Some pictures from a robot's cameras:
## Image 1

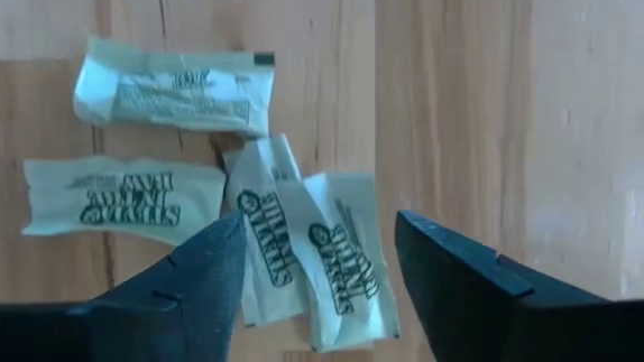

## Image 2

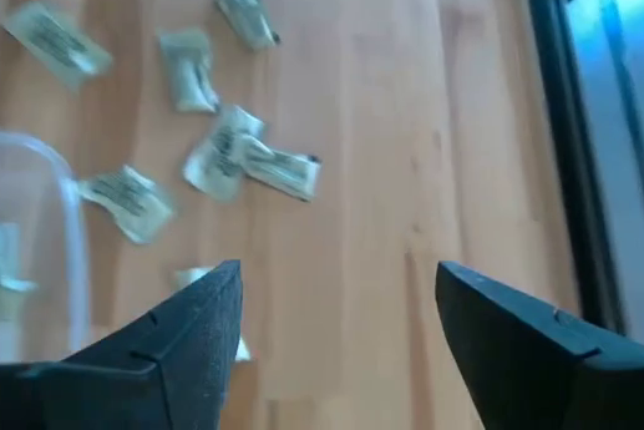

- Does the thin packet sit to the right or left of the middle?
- left
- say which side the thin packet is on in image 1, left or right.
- left
